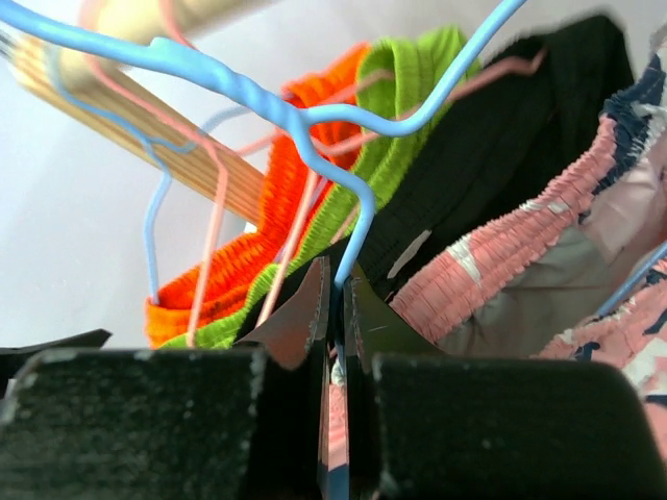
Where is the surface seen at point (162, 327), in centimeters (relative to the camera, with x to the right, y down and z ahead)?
(-13.8, 5.4, 32.7)

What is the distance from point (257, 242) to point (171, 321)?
97 mm

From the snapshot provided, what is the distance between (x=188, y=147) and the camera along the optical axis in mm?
319

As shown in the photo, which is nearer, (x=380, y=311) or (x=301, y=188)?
(x=380, y=311)

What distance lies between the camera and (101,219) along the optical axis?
638 mm

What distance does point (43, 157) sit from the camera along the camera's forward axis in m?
0.646

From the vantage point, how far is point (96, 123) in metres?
0.271

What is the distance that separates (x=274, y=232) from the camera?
1.182ft

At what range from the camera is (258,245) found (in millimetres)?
360

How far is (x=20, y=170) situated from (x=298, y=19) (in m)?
0.505

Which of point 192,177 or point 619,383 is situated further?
point 192,177

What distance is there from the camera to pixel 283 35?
1.910 ft

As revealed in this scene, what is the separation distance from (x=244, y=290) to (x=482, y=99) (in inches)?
9.14

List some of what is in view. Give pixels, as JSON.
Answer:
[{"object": "pink waistband", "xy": [501, 259]}]

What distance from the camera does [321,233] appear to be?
31.4 centimetres

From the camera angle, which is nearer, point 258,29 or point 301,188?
point 301,188

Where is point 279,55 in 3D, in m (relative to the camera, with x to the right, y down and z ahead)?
(-0.080, -0.316, 0.612)

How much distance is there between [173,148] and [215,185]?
50 mm
